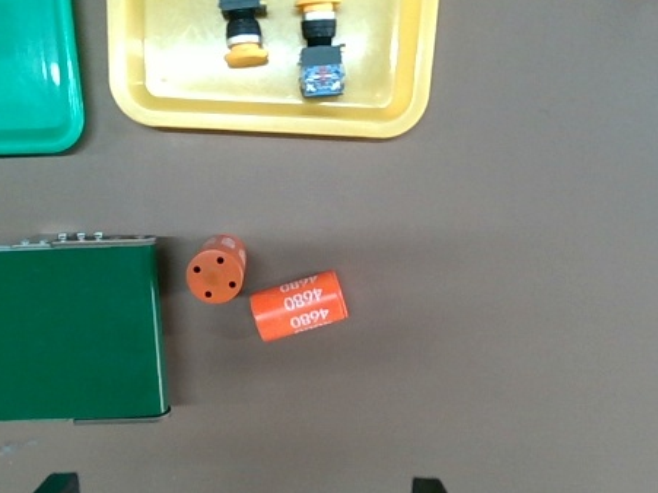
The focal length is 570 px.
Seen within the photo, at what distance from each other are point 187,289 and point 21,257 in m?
0.148

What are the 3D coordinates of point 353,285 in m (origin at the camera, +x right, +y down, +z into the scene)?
(0.023, 0.037, 0.541)

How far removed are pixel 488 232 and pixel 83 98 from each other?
38.5 centimetres

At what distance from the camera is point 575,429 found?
1.941 feet

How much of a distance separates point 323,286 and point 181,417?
0.202 metres

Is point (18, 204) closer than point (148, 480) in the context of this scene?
Yes

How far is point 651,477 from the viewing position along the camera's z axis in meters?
0.611

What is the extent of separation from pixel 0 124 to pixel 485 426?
0.545 meters

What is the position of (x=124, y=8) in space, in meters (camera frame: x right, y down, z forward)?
(-0.165, -0.193, 0.457)

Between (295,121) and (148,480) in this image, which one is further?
(148,480)

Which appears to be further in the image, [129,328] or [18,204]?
[18,204]

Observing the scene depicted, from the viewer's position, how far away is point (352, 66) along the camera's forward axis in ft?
1.661

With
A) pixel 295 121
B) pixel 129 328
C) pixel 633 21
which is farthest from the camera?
pixel 633 21

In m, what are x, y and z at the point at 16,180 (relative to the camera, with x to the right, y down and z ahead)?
(-0.281, -0.060, 0.492)

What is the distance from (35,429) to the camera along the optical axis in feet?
1.756

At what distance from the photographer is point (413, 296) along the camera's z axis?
1.800 feet

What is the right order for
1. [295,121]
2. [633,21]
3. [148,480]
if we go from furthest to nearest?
[148,480]
[633,21]
[295,121]

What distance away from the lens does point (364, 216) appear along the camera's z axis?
53.0 centimetres

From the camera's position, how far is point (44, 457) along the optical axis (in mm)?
541

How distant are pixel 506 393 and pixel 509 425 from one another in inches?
1.44

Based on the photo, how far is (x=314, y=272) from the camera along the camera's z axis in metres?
0.535

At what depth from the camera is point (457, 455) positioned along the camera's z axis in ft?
1.917

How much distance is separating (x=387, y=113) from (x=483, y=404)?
12.02 inches
